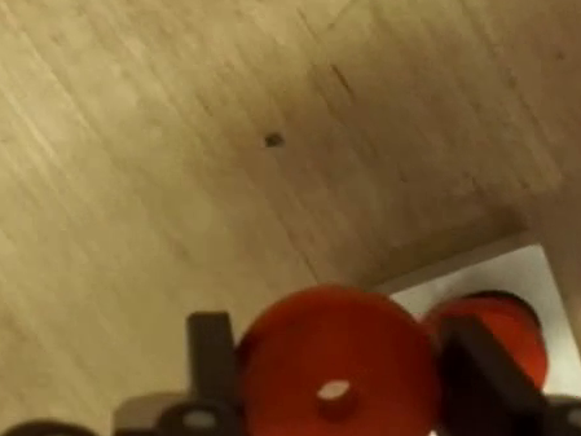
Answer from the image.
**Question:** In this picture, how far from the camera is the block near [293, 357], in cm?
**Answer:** About 16.4 cm.

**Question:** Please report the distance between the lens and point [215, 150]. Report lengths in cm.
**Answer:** About 26.3 cm.

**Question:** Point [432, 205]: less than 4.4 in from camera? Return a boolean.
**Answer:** False

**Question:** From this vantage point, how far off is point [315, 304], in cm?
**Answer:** About 16.5 cm.

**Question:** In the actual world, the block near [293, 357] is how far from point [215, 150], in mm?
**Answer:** About 110 mm.

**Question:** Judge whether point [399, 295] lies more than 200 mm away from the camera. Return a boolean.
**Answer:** True

